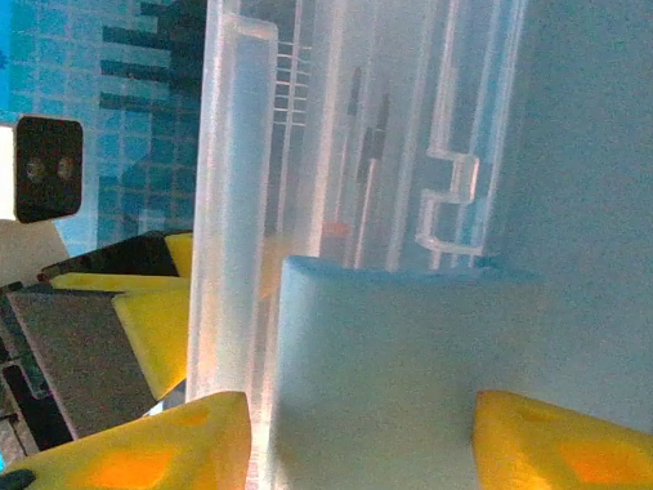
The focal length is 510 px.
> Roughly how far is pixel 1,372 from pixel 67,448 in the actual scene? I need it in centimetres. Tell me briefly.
Roughly 12.2 cm in a straight line.
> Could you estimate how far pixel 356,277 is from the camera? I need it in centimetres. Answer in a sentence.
The depth is 8.2 cm.
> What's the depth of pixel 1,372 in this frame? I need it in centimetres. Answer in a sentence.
I'd estimate 17.1 cm.
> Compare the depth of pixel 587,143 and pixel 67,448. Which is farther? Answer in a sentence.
That's pixel 587,143.
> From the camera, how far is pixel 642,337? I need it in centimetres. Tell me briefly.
Roughly 12.7 cm from the viewpoint.
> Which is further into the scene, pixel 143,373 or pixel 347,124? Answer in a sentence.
It's pixel 143,373.
